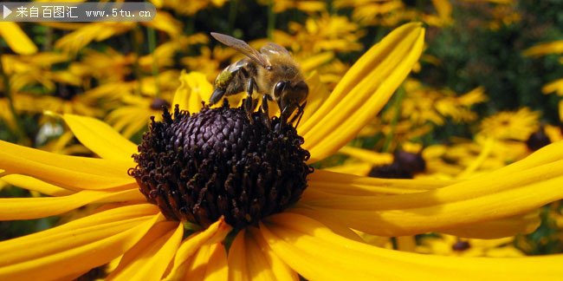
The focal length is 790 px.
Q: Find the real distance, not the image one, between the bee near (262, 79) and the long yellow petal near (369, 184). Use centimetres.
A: Roughly 1.8 centimetres.
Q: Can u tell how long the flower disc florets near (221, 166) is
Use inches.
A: 0.7 inches or so.
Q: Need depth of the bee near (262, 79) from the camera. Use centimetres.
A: Looks like 9.6 centimetres.
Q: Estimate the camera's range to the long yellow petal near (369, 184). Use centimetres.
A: Around 9.0 centimetres.
